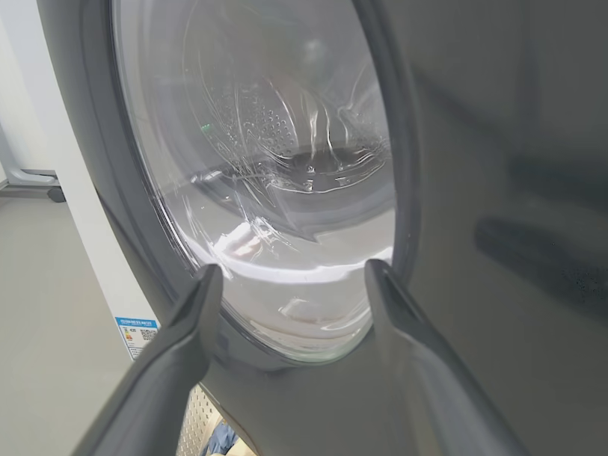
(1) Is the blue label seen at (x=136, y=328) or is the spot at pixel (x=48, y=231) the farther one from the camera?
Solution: The spot at pixel (x=48, y=231) is deeper.
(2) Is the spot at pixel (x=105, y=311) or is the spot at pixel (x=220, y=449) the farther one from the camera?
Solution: The spot at pixel (x=105, y=311) is deeper.
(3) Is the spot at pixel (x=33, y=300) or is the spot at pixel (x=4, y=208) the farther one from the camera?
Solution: The spot at pixel (x=4, y=208) is deeper.
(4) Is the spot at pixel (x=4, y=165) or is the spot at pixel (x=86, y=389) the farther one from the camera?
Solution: The spot at pixel (x=4, y=165) is deeper.
